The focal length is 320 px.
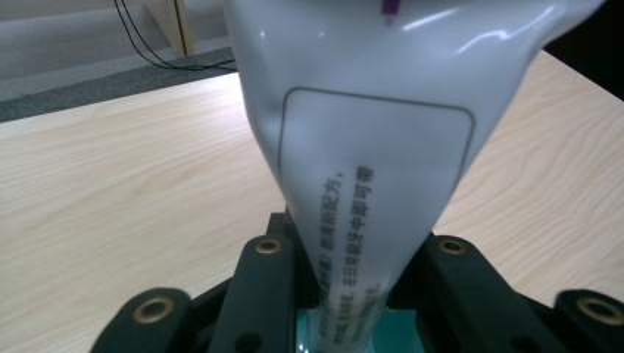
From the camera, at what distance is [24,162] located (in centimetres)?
24.3

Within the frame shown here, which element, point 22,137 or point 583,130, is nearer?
point 22,137

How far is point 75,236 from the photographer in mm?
216

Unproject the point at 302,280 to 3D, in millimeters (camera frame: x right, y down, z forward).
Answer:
(-2, 25, 76)

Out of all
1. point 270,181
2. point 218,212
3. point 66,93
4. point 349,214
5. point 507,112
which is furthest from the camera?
point 66,93

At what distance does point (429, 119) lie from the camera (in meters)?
0.053

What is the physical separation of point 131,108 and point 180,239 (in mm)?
146

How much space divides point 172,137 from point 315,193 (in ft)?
0.831

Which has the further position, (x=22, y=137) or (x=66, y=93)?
(x=66, y=93)

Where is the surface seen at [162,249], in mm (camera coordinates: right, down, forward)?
(-103, 50, 219)

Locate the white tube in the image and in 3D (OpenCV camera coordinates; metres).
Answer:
[368, 147], at (0.010, -0.005, 0.055)

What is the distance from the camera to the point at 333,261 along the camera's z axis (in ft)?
0.225

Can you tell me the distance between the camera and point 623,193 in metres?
0.318

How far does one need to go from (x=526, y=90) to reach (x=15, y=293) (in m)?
0.531

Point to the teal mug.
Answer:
(401, 333)

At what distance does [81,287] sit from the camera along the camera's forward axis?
0.197 meters

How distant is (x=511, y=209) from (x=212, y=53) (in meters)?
1.399

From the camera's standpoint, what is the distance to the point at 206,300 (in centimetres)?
6.6

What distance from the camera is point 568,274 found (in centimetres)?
25.3
